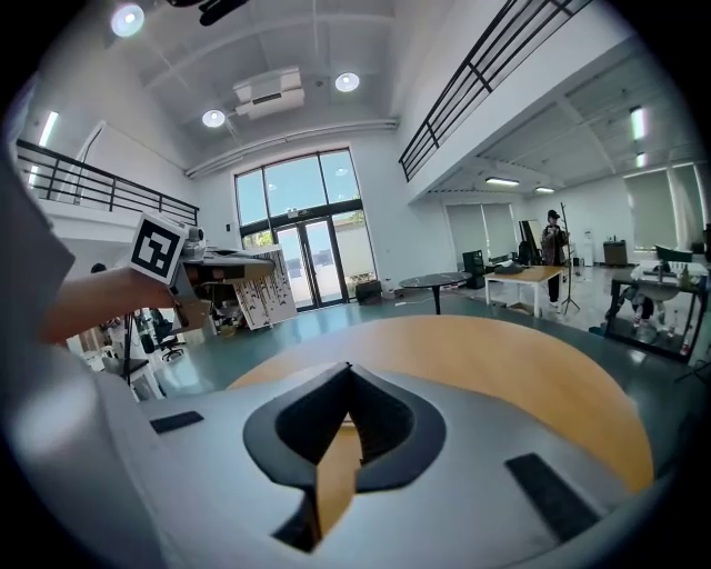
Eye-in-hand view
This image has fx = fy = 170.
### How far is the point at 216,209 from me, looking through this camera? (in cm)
369.8cm

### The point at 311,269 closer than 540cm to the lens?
Yep

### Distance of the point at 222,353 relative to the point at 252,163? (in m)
4.751m

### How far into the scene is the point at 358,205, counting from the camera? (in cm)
416.0cm

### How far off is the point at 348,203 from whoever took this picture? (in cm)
414.3cm

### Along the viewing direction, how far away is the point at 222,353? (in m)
2.560m

